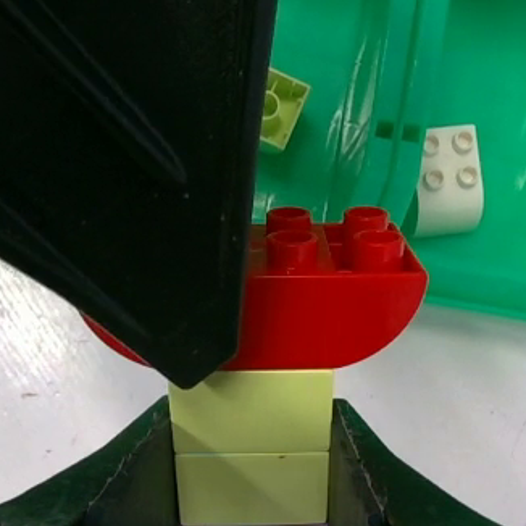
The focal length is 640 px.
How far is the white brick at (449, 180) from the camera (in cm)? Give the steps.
Physical span ≈ 4.9 cm
Edges: (449, 126), (449, 234)
Span in the image = 234 − 126 = 108 px
Distance = focal length × physical span / span in the image = 640 × 4.9 / 108 = 29.0 cm
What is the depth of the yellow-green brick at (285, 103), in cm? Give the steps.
Physical span ≈ 3.5 cm
Edges: (277, 152), (290, 76)
Span in the image = √((290 − 277)² + (152 − 76)²) = 77 px
Distance = focal length × physical span / span in the image = 640 × 3.5 / 77 = 29.1 cm
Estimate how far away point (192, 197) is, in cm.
8.9
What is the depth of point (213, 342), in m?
0.104
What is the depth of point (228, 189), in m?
0.090
